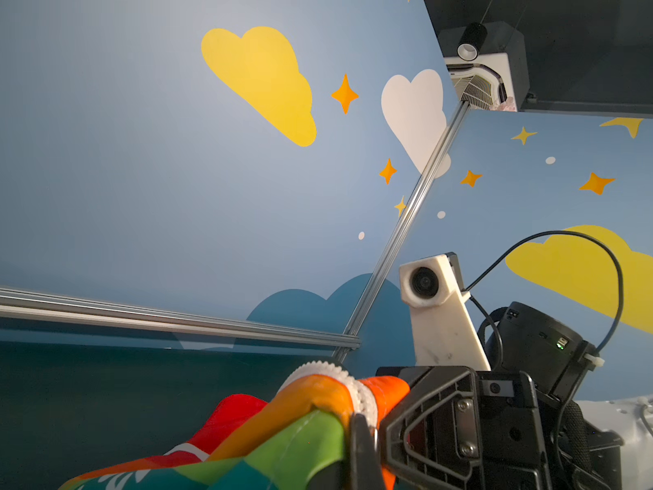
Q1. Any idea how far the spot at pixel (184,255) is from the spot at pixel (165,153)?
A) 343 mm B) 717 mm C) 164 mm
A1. C)

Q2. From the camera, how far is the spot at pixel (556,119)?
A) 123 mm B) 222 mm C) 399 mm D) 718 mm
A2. D)

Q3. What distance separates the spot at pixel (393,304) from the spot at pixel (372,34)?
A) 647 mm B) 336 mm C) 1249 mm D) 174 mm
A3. A)

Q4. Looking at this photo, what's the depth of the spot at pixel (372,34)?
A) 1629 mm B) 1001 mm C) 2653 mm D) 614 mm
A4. D)

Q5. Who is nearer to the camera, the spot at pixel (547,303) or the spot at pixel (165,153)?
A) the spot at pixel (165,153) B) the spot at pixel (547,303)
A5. A)

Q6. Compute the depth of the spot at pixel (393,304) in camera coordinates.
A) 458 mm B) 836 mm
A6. B)

